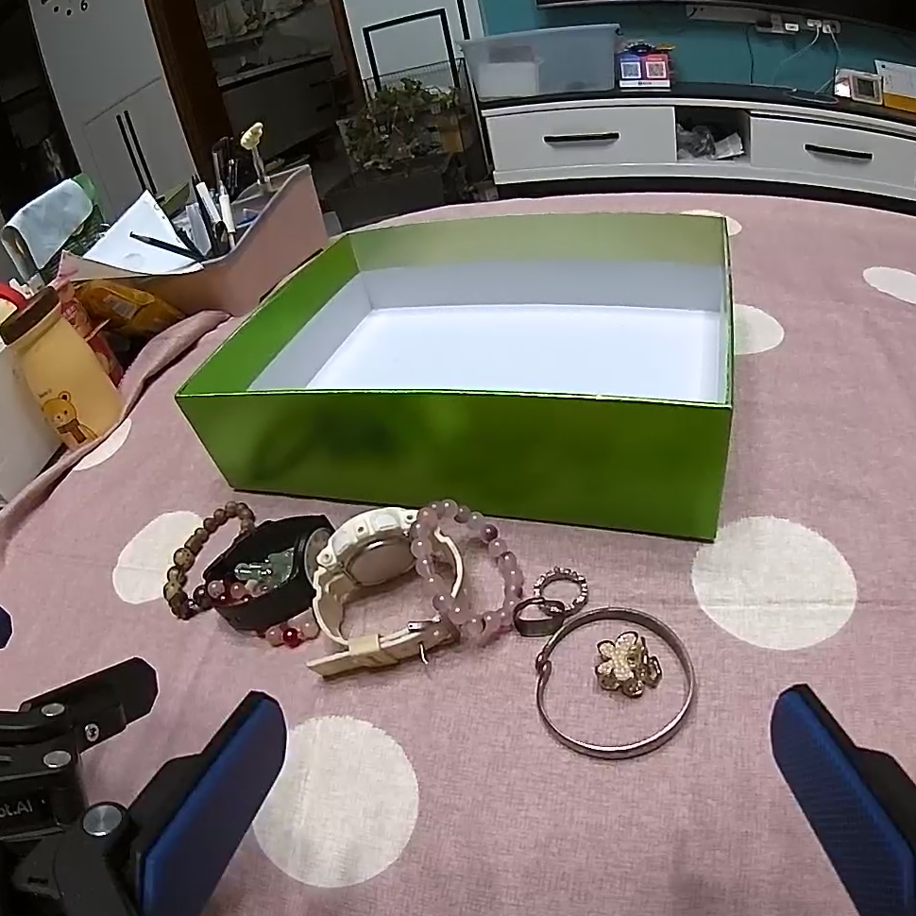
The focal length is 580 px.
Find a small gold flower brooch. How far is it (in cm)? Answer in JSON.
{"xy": [628, 662], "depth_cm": 20.4}
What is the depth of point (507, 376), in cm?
34.5
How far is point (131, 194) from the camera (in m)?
2.038
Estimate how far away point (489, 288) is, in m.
0.397
